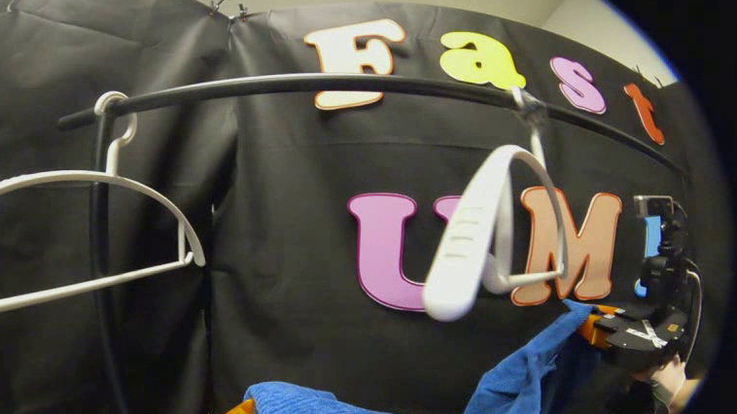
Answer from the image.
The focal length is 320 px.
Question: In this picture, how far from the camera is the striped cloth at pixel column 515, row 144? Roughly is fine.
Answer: I can't answer that: there isn't a striped cloth in the photo.

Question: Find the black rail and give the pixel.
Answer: column 268, row 85

